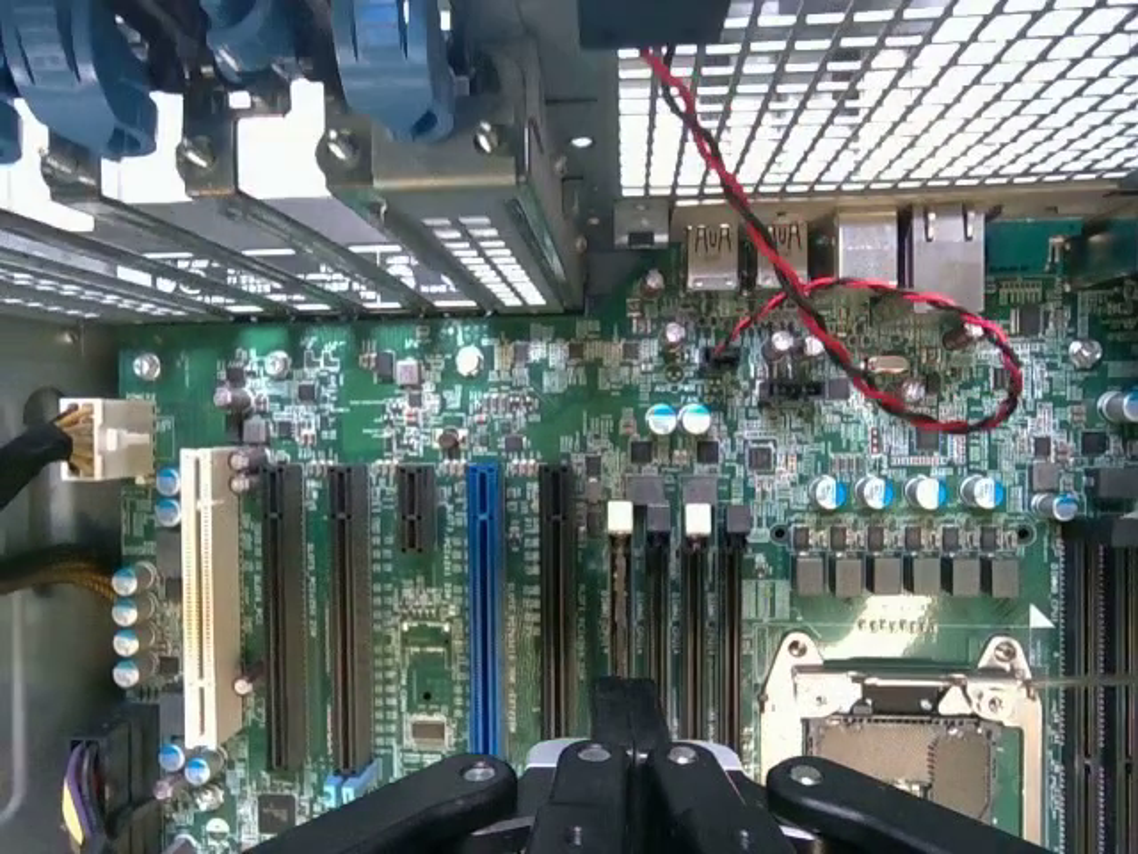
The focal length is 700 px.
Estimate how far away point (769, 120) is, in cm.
12.1
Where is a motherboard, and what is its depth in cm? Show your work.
Pixel: (409, 529)
Edge pixels: (122, 539), (1063, 535)
Span in pixels = √((1063 − 122)² + (539 − 535)²) = 941 px
Real span ≈ 27.5 cm
Distance from the camera = focal length × real span / span in pixels = 700 × 27.5 / 941 = 20.5 cm
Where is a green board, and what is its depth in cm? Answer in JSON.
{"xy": [562, 386], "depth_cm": 20.3}
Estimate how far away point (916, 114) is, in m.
0.119
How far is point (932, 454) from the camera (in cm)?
19.5
